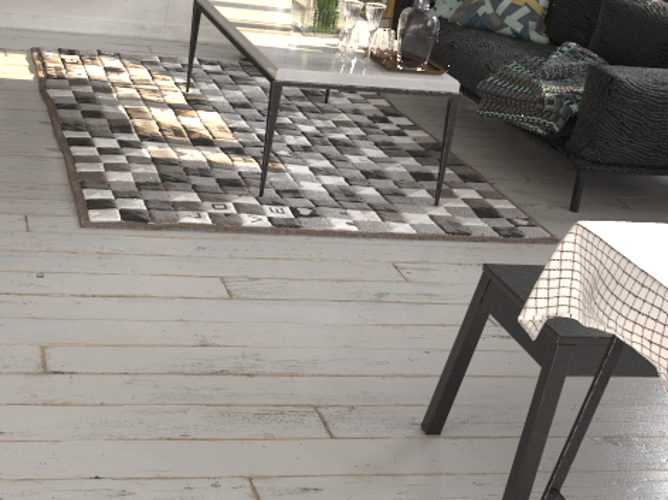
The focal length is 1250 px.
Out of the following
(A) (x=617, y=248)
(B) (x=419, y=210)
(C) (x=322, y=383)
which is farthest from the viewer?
(B) (x=419, y=210)

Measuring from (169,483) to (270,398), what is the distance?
0.49 meters

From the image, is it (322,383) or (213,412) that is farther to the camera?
(322,383)

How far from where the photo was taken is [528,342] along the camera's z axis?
284cm

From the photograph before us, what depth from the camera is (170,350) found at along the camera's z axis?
339cm

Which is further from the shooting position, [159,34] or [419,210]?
[159,34]

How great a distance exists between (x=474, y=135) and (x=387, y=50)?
126 cm

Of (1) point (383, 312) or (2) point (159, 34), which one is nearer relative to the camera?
(1) point (383, 312)

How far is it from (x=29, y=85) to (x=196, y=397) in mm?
2903

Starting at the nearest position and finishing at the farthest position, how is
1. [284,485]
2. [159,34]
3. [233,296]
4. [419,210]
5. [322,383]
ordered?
[284,485], [322,383], [233,296], [419,210], [159,34]

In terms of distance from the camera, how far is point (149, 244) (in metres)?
4.07

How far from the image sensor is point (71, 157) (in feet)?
15.5

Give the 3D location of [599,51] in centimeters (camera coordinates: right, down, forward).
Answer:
(122, -92, 583)

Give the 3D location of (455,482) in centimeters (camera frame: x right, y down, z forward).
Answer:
(27, 52, 301)

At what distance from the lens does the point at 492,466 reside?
3.11 meters

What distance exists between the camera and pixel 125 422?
9.85ft

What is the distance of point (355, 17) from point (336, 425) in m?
1.98

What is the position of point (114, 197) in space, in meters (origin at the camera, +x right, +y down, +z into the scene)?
(-0.77, -0.18, 4.35)

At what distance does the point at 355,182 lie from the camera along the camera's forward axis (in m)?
4.98

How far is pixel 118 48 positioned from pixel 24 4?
0.62 m

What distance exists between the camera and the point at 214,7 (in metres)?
5.38

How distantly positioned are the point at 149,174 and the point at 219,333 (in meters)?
1.26

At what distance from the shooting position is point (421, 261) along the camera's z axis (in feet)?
14.1
